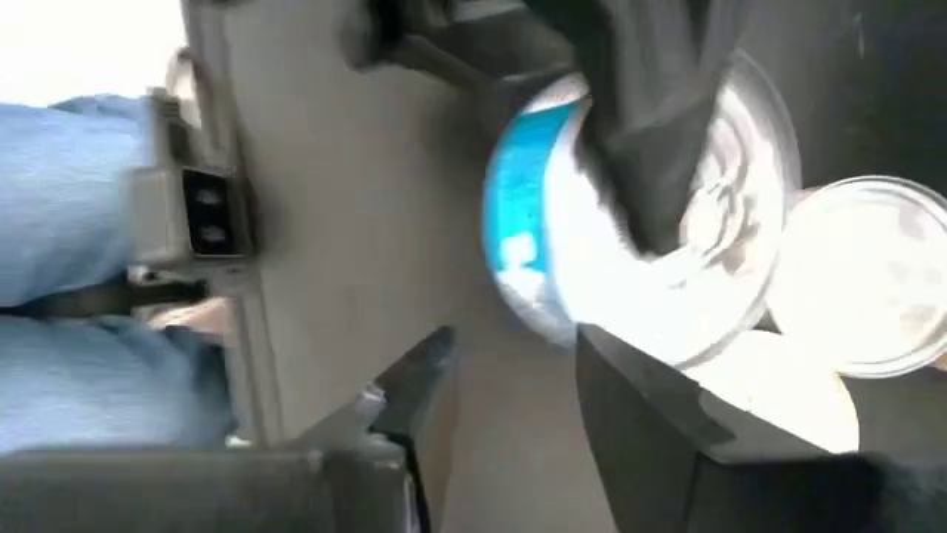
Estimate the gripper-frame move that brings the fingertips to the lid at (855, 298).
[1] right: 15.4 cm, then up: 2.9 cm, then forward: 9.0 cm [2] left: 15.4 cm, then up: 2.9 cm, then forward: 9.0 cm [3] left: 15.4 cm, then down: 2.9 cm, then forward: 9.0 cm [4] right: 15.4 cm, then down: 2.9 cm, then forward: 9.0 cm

4

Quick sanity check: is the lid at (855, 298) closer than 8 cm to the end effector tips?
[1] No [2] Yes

1

